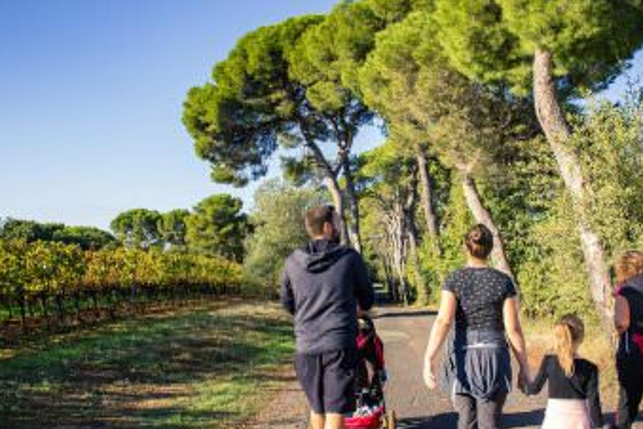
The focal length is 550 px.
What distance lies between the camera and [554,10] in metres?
8.33

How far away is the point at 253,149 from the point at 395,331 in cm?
1362

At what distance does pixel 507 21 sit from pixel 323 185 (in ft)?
86.6

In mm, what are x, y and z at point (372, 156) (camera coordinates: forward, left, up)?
(38249, -3624, 3920)

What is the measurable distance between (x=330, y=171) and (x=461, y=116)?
41.2 feet

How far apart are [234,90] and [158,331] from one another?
45.3ft

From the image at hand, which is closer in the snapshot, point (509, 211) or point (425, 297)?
point (509, 211)

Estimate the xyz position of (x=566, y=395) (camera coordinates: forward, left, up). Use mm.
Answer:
(3614, -1699, -1256)

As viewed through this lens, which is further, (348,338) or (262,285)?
(262,285)

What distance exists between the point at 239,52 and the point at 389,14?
26.3 feet

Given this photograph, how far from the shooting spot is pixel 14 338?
13733mm

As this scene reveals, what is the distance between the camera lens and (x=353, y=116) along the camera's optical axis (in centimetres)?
2731

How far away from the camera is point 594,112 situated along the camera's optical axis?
9.06 meters

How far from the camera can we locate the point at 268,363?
37.8ft

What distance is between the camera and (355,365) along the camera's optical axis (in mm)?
4151

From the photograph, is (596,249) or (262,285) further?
(262,285)

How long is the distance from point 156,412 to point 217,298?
108ft

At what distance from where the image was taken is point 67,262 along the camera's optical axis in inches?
699

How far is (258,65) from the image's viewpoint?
25276 mm

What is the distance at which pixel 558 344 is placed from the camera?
12.2ft

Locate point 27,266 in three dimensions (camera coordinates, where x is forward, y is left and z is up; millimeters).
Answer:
(15687, 7838, -1452)

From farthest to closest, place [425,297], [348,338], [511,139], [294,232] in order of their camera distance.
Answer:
1. [294,232]
2. [425,297]
3. [511,139]
4. [348,338]

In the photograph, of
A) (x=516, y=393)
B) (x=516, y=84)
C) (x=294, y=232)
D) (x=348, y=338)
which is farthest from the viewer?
(x=294, y=232)
